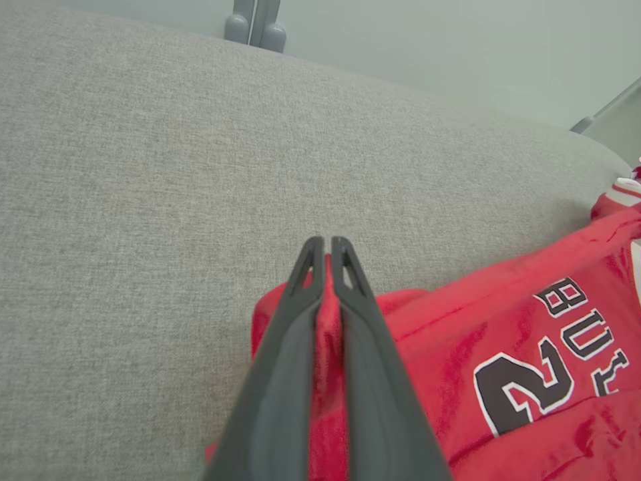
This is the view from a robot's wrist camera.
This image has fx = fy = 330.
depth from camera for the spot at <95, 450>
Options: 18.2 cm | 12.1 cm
12.1 cm
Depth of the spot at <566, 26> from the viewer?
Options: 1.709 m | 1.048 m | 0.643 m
0.643 m
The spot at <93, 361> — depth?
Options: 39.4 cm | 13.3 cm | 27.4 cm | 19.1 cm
13.3 cm
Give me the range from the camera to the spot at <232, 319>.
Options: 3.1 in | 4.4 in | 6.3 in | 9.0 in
6.3 in
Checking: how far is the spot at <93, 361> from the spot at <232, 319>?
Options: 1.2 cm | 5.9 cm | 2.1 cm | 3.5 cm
5.9 cm
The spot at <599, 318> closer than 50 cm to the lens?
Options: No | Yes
Yes
